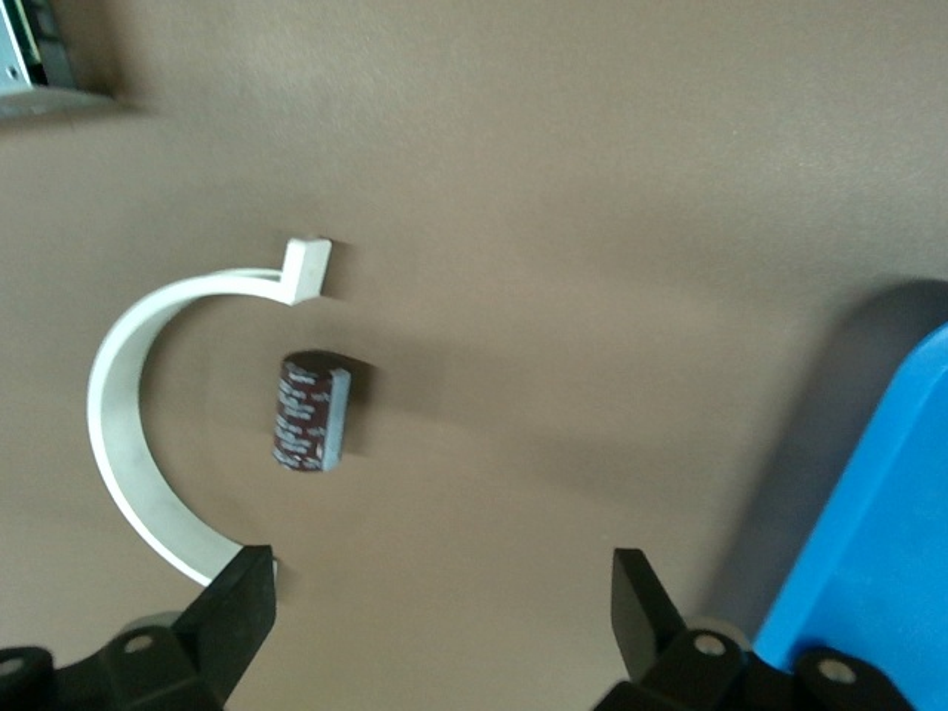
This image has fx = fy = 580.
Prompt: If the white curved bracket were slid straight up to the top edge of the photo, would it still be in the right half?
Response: No

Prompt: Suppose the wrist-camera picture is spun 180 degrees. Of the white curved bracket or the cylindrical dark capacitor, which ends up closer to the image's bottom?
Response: The cylindrical dark capacitor

